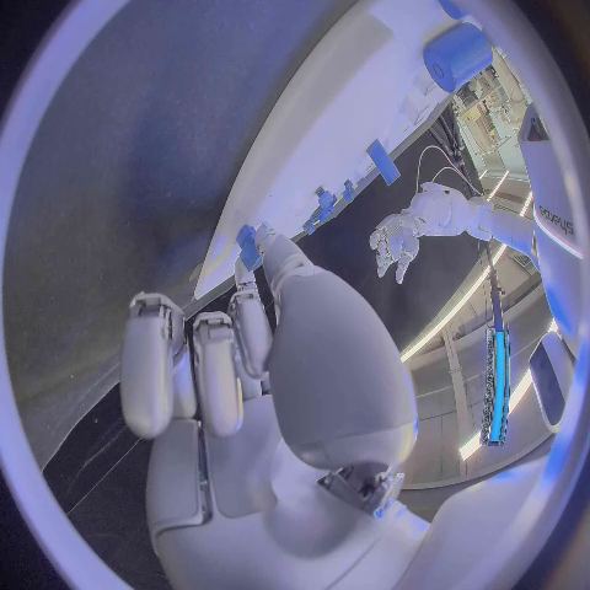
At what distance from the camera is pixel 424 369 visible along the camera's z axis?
2.266 metres

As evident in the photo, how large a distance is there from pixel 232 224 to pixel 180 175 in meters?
0.060

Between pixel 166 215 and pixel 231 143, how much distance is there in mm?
42

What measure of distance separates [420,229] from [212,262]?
457 mm

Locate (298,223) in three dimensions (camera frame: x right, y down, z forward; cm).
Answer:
(1.5, -9.5, 26.4)

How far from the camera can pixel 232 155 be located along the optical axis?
68mm

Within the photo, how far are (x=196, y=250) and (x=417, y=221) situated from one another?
0.466 meters

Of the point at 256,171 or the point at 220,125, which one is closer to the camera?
the point at 220,125

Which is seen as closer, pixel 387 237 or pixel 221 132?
pixel 221 132

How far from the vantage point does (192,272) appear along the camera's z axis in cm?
13.3

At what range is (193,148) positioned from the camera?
0.161ft

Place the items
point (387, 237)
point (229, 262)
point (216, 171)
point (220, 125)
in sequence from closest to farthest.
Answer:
point (220, 125) < point (216, 171) < point (229, 262) < point (387, 237)

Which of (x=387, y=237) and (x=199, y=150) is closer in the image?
(x=199, y=150)

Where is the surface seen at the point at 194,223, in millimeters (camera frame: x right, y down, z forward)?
(-57, -35, 88)

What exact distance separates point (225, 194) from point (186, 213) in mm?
26

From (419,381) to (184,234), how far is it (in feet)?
11.411

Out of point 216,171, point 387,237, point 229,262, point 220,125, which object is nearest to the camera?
point 220,125

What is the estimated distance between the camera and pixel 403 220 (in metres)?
0.359

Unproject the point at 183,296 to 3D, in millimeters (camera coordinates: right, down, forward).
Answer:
(-113, 2, 157)

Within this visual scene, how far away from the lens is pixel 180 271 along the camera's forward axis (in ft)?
0.377

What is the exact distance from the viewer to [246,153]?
0.073 m

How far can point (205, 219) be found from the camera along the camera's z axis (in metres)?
0.094

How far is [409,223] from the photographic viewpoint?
0.349m
